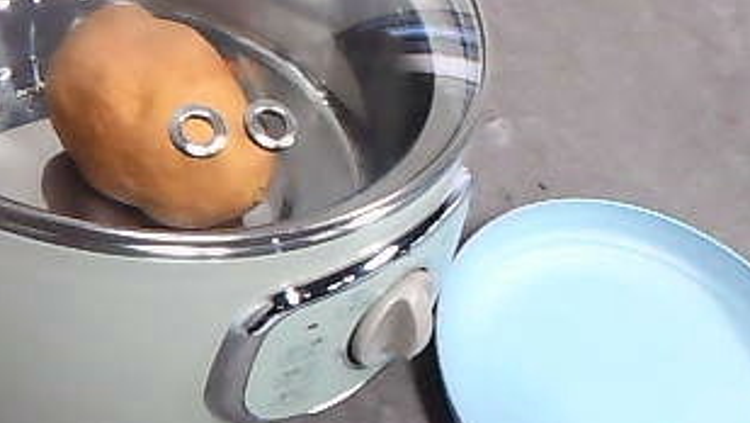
real length of the knob at (394,326):
3.6 centimetres
